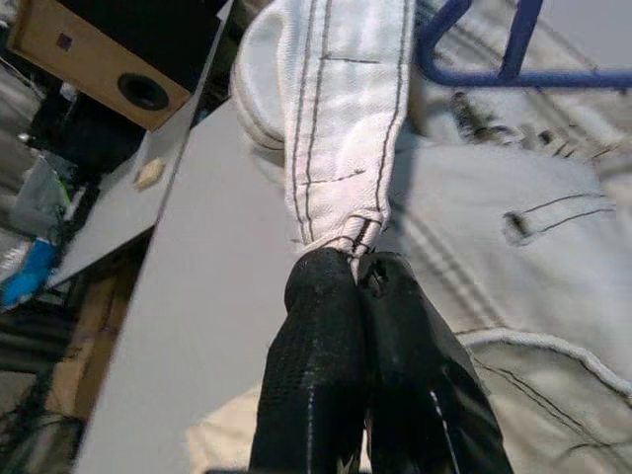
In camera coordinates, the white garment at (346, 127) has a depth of 12 centimetres.
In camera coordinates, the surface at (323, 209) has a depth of 11 centimetres.
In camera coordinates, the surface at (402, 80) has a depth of 12 centimetres.
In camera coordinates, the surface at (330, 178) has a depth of 12 centimetres.
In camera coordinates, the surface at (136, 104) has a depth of 92 centimetres.
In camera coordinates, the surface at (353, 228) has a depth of 10 centimetres.
